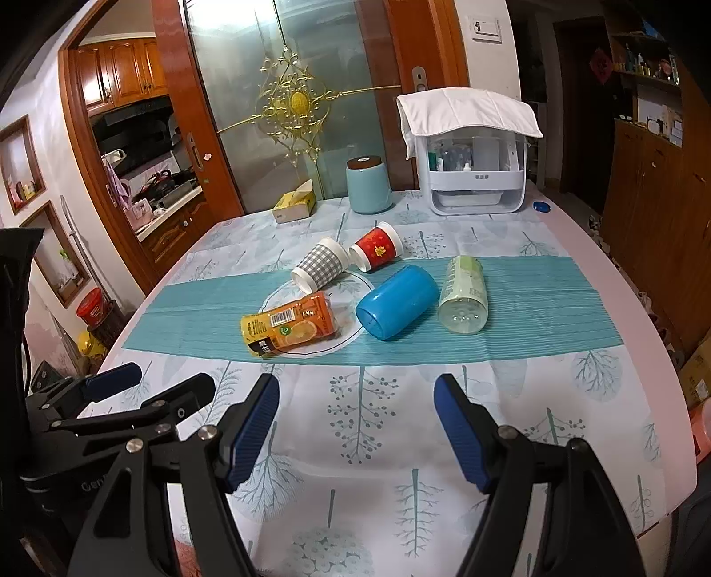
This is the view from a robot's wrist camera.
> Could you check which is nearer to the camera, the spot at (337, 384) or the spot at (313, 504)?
spot at (313, 504)
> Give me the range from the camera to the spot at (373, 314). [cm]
33.9
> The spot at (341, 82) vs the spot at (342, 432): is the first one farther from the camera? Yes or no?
Yes
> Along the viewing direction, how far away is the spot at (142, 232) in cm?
116.5
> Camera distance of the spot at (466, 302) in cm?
31.6
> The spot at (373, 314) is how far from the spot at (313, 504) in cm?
23.6
